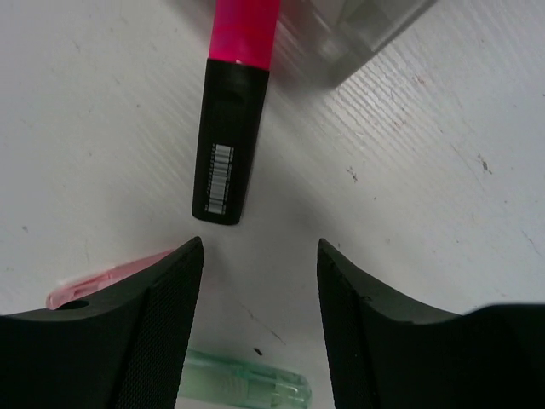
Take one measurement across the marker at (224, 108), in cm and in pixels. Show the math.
Physical size ≈ 2.6 cm
Opposite edges: (201, 105), (260, 114)
Size in pixels = √((260 - 201)² + (114 - 105)²) = 60 px
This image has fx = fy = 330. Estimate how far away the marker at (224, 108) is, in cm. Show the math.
Depth = focal length × physical size / size in pixels = 330 × 2.6 / 60 = 14.3 cm
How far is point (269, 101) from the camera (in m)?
0.156
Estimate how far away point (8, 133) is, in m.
0.167
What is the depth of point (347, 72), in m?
0.150
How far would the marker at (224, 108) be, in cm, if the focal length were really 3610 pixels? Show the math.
Depth = focal length × physical size / size in pixels = 3610 × 2.6 / 60 = 156.4 cm
